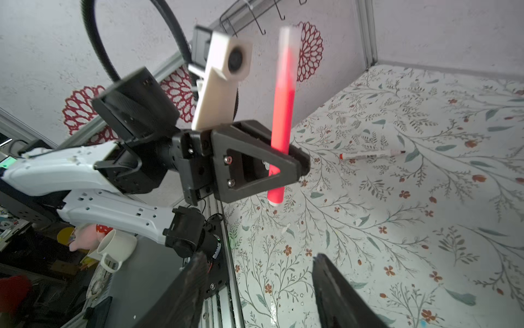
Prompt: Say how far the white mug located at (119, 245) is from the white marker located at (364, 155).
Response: 816 mm.

